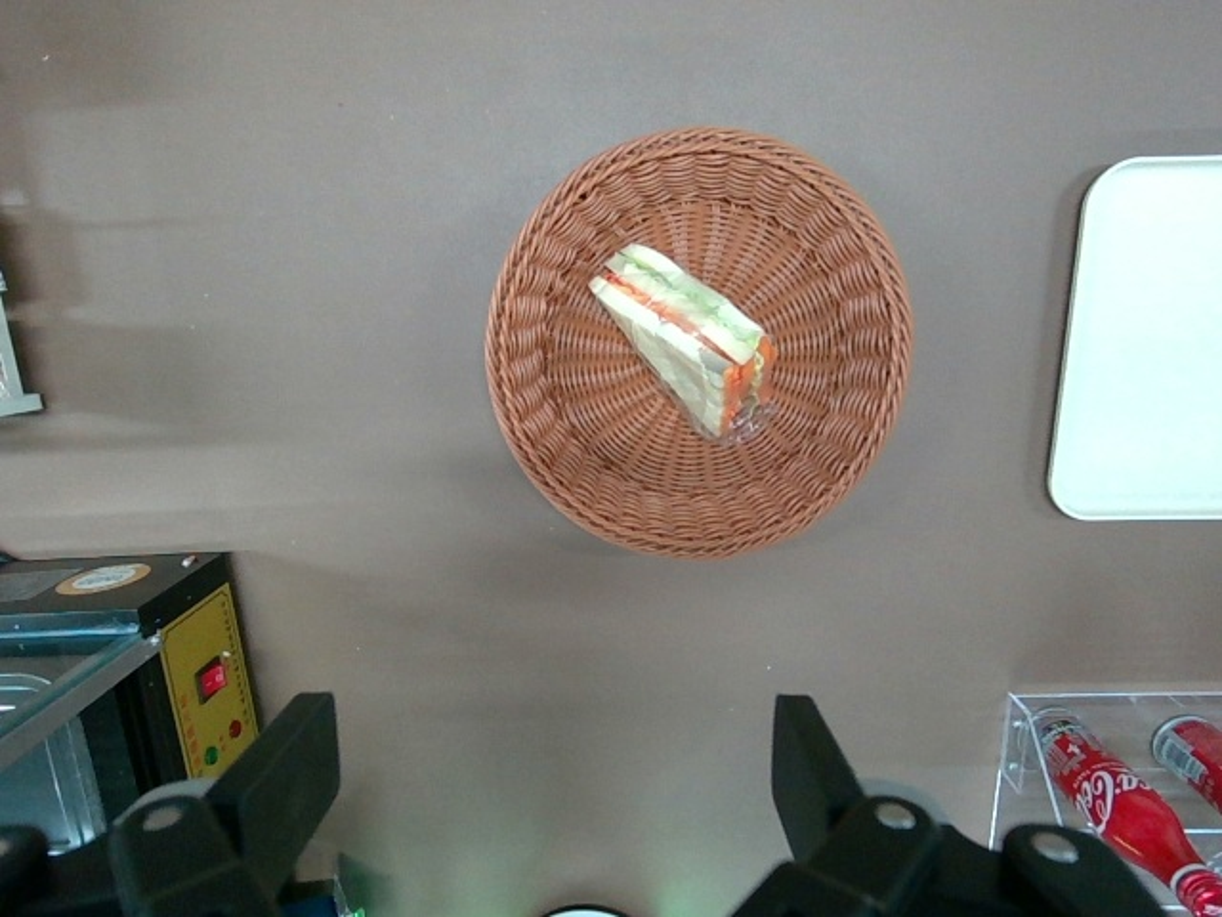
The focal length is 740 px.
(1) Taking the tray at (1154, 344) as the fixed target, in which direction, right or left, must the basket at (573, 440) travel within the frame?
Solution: right
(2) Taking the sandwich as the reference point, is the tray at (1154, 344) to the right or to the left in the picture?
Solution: right
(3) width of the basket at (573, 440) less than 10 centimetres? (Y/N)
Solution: N
